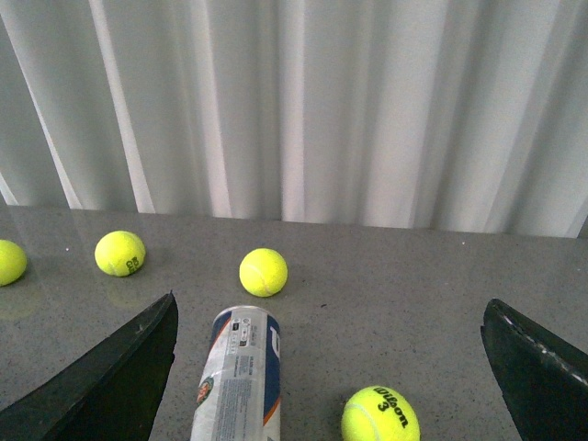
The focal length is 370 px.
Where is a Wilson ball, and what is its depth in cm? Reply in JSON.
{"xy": [378, 416], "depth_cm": 30.2}
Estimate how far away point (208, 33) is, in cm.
54.4
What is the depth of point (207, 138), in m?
0.652
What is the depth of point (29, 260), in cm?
60.0
